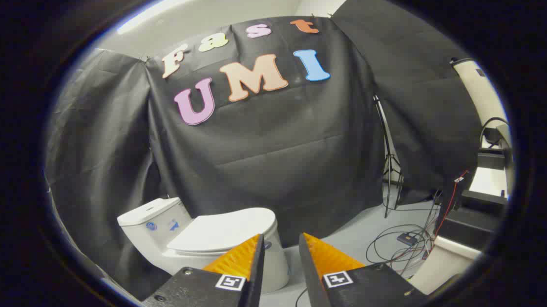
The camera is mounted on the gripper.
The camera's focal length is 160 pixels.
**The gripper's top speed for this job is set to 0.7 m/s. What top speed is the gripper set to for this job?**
The gripper's top speed is set to 0.7 m/s.

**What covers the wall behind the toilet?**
Black fabric sheets

**Depth to the point near <389, 168>, please. [cm]**
85.2cm

**At what distance from the camera does the surface at <161, 159> appear (cm)?**
76.3cm

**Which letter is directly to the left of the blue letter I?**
The orange letter M is directly to the left of the blue I.

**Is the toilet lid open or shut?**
Shut

